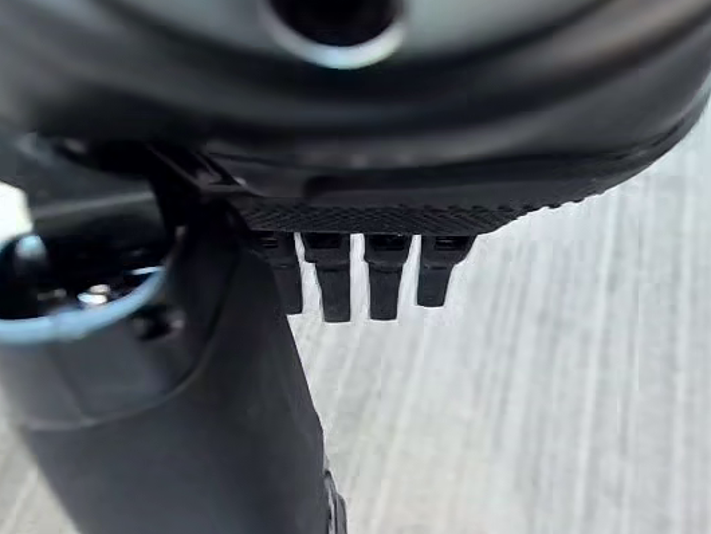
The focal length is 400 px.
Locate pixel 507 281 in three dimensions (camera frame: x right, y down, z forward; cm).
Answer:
(24.5, 2.2, 63.2)

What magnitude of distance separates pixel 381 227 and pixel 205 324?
41 mm

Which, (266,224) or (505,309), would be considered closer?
(266,224)

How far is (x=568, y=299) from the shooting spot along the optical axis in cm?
58.9

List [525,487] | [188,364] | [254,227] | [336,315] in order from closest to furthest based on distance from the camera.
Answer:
[188,364]
[254,227]
[336,315]
[525,487]

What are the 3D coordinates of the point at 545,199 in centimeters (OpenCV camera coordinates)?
(3.4, -1.2, 7.1)

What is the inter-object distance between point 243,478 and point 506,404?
568 mm

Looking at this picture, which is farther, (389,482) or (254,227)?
(389,482)

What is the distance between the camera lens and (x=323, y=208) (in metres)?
0.07

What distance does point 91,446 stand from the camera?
50mm

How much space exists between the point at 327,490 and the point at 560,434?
0.55 metres

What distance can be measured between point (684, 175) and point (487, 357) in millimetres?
435

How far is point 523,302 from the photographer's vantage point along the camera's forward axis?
607 mm

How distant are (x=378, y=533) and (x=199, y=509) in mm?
591

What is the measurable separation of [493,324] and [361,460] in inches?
11.31

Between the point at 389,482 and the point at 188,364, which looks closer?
the point at 188,364

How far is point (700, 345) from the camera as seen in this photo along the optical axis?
0.52 metres

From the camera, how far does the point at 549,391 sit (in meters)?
0.55

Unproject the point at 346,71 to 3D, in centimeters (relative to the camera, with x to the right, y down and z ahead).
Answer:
(-0.1, -2.4, 5.1)

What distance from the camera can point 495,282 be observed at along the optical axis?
639 millimetres

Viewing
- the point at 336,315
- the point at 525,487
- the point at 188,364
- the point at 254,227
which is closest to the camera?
the point at 188,364

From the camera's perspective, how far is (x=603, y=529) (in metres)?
0.47

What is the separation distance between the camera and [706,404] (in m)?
0.49
